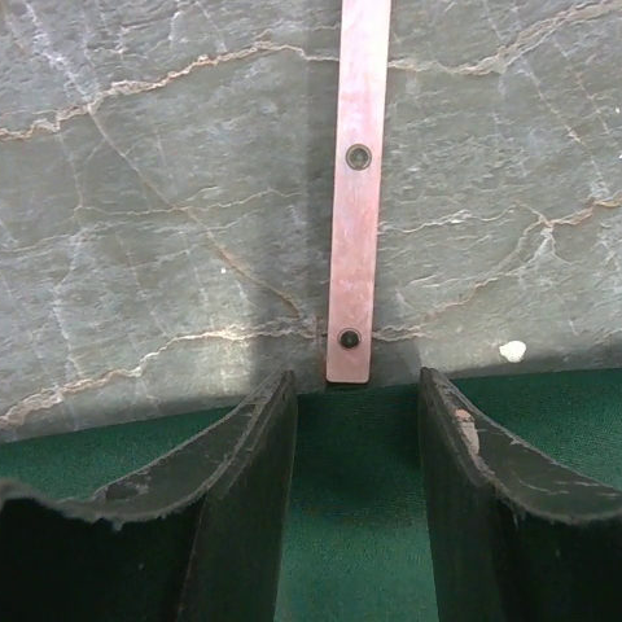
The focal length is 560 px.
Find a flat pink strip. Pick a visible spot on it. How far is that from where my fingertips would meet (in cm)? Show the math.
Where the fingertips would meet: at (355, 383), depth ≈ 14.9 cm
Flat pink strip: at (359, 195), depth ≈ 14.5 cm
Ahead = object depth − fingertip depth = 14.5 − 14.9 = -0.4 cm
Right of the fingertips ≈ 0.1 cm
Down from the fingertips ≈ -4.9 cm
Straight-line distance = √(ahead² + right² + down²) = √((-0.4)² + 0.1² + (-4.9)²) = 4.9 cm
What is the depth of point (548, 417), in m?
0.147
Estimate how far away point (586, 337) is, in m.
0.158
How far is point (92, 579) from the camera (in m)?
0.044
